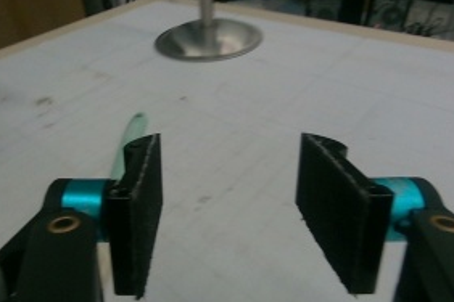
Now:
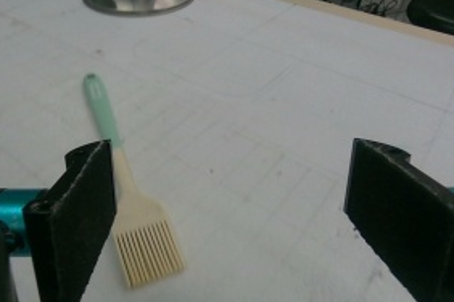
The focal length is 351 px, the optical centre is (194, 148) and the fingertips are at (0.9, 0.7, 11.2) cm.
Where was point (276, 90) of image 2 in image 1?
[372, 129]
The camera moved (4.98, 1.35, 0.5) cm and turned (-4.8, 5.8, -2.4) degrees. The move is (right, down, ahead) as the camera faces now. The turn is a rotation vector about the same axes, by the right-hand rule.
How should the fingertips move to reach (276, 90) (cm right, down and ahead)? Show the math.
Same point in image 1: (372, 129)
Lens distortion: small
With the camera's turn undone = (372, 129) rotated by (4.8, -5.8, 2.4) degrees = (332, 107)
Disparity in x = 332 − 276 = 56 px
Pixels from centre = 332 − 194 = 138 px
Depth = (focal length × move right − pixels from centre × move ahead) / disparity = (351 × 4.98 − 138 × 0.5) / 56 = (1747.98 − 69) / 56 = 1678.98 / 56 = 30.0 cm
Right of the camera = (x − centre x) × depth / focal length = (276 − 194) × 30.0 / 351 = 7.0 cm
Down from the camera = (y − centre y) × depth / focal length = (90 − 148) × 30.0 / 351 = -5.0 cm
From the fingertips = (right, down, depth) − fingertips = (7.0, -5.0, 30.0) − (0.9, 0.7, 11.2) = (6.1, -5.7, 18.8) cm
Would the fingertips close on that exact spot? no
